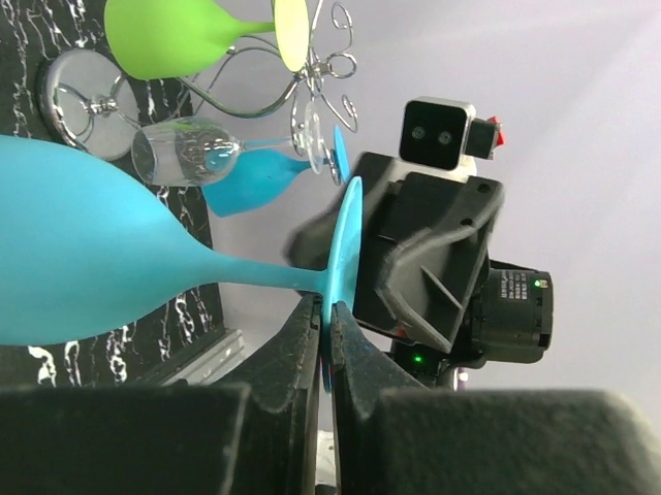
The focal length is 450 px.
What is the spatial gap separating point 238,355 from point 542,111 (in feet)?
2.36

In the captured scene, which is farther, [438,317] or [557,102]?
[557,102]

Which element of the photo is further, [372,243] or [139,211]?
[372,243]

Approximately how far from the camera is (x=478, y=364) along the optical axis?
1.115 ft

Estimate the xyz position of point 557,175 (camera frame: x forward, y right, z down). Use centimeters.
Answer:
(67.6, 34.5, -10.9)

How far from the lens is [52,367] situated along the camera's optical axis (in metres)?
0.53

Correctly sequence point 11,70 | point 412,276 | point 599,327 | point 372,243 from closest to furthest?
point 412,276, point 372,243, point 11,70, point 599,327

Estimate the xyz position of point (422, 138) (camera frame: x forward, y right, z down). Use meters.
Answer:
(0.296, 0.061, -0.072)

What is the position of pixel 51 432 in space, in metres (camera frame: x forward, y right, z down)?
(0.032, -0.020, 0.013)

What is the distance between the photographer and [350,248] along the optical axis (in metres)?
0.16

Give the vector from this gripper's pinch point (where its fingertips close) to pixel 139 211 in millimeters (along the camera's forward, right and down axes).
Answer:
(6, -64, -32)

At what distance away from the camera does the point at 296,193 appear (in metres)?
0.81

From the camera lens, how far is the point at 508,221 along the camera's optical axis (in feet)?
2.34

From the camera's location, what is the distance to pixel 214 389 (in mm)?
34

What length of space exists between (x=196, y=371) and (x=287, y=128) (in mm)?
466

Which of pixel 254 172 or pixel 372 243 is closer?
pixel 372 243

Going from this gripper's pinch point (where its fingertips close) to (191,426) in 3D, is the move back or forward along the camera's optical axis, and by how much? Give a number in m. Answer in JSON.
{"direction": "back", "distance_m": 0.117}

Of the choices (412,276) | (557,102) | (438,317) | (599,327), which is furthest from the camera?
(599,327)

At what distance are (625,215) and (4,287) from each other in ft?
2.48

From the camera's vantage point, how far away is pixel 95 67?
22.91 inches

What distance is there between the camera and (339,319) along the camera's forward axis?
0.12m

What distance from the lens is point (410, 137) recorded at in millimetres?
300

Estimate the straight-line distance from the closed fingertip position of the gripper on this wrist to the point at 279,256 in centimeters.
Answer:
70.9

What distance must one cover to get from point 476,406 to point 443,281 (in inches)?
8.12

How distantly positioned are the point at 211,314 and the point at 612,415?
2.816ft

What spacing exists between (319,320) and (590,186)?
0.68 metres

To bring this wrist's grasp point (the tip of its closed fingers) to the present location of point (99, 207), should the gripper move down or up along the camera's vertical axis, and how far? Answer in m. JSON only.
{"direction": "up", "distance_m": 0.033}
